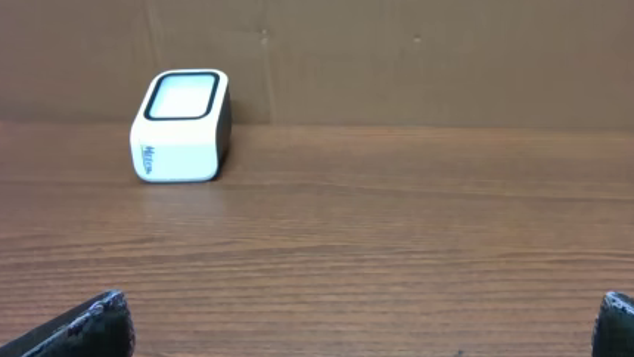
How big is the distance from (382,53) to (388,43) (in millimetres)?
15

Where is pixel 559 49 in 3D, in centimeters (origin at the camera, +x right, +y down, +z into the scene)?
(29.1, -15.4, 53.9)

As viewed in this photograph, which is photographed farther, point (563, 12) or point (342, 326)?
point (563, 12)

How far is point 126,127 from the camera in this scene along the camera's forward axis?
66.7 centimetres

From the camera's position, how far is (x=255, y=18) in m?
0.586

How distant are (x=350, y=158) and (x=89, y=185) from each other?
0.928 feet

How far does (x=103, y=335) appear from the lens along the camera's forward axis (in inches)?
3.60

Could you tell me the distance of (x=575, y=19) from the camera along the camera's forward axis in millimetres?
518

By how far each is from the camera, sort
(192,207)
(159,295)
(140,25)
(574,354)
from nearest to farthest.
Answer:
(574,354) < (159,295) < (192,207) < (140,25)

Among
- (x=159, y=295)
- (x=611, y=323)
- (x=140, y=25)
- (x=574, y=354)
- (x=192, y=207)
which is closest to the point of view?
(x=611, y=323)

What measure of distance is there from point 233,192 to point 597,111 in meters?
0.454

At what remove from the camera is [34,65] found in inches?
26.53

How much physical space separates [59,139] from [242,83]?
0.805ft

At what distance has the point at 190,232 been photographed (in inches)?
17.50

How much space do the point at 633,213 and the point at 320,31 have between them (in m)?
0.393

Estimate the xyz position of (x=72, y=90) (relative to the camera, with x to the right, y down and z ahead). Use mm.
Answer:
(-335, -123, 683)

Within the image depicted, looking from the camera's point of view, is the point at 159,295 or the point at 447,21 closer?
the point at 159,295

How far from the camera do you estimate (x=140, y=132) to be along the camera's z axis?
0.504 metres

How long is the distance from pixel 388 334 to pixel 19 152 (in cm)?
52.4

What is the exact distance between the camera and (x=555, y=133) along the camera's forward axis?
1.900 feet

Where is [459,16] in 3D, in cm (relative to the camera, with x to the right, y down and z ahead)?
(16.9, -19.1, 54.1)

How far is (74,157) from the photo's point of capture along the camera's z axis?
597 millimetres

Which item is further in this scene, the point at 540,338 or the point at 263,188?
the point at 263,188
